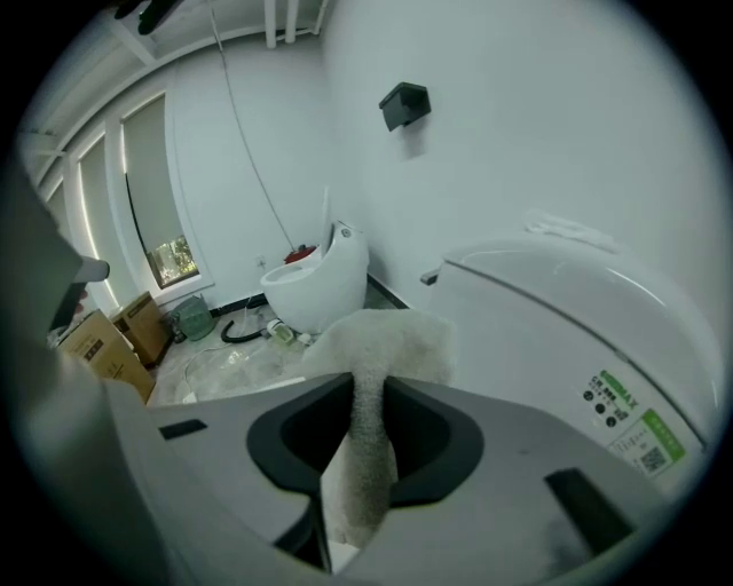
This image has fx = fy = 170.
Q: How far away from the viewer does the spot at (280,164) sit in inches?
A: 49.1 inches.
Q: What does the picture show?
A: A fisheye view of a gripper holding a pale, fuzzy cloth in a white-walled bathroom with a toilet, cardboard boxes and a glossy white fixture with green stickers.
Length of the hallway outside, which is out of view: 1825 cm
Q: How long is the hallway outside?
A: The hallway outside is 1825 cm long.
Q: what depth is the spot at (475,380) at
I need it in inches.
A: 7.7 inches.
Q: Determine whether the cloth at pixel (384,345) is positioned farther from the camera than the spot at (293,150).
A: No.
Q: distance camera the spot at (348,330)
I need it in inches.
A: 4.6 inches.
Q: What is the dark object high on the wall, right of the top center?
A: It looks like a dark toilet paper holder mounted on the wall.
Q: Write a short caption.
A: A gripper holds a soft, pale cloth in a bathroom.
